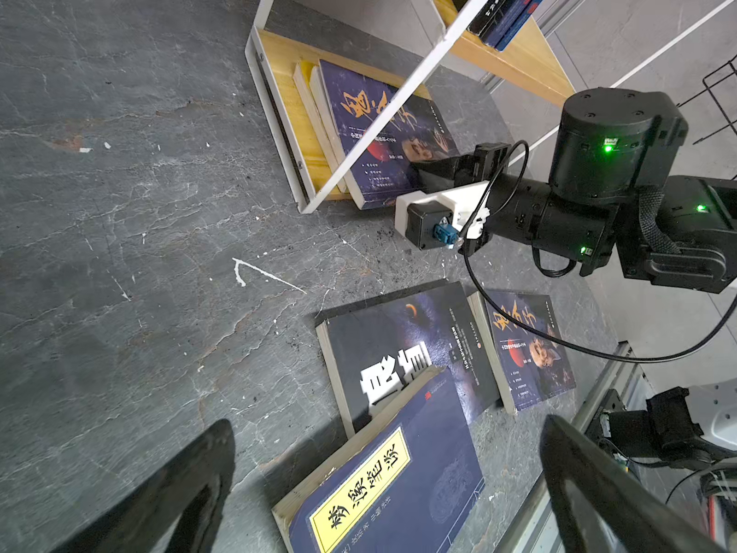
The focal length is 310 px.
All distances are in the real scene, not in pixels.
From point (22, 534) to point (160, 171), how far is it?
22.5 cm

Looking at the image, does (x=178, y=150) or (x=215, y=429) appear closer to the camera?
(x=215, y=429)

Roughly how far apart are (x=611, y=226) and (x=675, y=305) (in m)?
0.645

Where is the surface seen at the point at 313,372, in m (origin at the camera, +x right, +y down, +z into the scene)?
(-0.047, 0.078, 0.277)

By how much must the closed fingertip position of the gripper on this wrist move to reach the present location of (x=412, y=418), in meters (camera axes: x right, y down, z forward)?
(0.033, 0.070, 0.179)

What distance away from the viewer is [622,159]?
0.193 m

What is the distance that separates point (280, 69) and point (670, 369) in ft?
3.098

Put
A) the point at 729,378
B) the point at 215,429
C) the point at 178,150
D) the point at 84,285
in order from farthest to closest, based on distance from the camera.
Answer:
the point at 729,378 > the point at 178,150 > the point at 84,285 > the point at 215,429

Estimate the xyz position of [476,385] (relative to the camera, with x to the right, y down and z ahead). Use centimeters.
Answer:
(12.9, 12.0, 36.2)

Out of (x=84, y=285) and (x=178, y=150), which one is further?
(x=178, y=150)

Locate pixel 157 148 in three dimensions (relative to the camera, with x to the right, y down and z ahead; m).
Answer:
(-0.178, -0.103, 0.273)

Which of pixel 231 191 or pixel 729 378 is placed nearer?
pixel 231 191

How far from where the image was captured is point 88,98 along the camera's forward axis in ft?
0.848

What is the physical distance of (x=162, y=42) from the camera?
31.3 cm

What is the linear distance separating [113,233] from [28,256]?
1.70 inches

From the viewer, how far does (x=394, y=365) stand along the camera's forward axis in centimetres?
30.5

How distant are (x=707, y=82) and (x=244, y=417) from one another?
35.90 inches

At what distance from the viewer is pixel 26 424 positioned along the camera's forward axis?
0.606 feet

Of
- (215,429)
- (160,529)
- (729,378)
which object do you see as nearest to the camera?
(160,529)

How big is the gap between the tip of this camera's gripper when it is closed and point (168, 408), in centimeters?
18.7

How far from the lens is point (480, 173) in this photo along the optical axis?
0.908ft

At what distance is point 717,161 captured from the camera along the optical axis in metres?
0.546

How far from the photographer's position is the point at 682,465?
0.405m

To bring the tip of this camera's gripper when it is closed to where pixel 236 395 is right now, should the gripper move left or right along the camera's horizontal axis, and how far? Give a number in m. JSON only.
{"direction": "left", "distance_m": 0.104}

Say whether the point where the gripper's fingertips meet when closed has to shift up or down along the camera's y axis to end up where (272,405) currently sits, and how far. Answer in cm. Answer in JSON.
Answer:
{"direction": "down", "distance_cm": 4.7}

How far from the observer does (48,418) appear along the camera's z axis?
0.621ft

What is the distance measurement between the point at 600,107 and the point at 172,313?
329 millimetres
